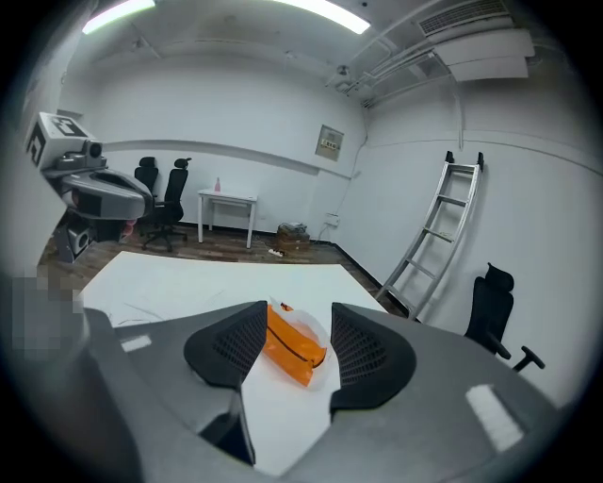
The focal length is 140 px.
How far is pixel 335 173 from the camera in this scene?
2281mm

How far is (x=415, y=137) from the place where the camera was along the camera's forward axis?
1.266 metres

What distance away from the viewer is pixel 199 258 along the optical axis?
1507 mm

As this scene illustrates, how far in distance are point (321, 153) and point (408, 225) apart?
165.5 centimetres

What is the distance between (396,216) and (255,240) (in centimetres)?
210.3

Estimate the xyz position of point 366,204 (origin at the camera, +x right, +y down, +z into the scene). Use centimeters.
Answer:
(97.5, -49.7, 206.5)

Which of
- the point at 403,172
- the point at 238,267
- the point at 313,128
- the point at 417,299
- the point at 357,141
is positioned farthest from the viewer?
the point at 357,141

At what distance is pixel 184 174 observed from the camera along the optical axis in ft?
4.503

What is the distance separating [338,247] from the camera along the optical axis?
2681 millimetres

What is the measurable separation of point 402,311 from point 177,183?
320.5 cm

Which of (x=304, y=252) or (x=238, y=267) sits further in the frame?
(x=304, y=252)

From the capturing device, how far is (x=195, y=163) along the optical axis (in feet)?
5.646

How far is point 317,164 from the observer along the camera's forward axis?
7.031 feet

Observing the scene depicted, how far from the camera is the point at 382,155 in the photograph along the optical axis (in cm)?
177.1

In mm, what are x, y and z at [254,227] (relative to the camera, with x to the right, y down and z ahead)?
(-859, -151, 2413)

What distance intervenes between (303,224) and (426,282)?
6.674 ft

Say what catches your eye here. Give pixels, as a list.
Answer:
- pack (294, 351)

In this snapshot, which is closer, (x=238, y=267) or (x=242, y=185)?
(x=238, y=267)
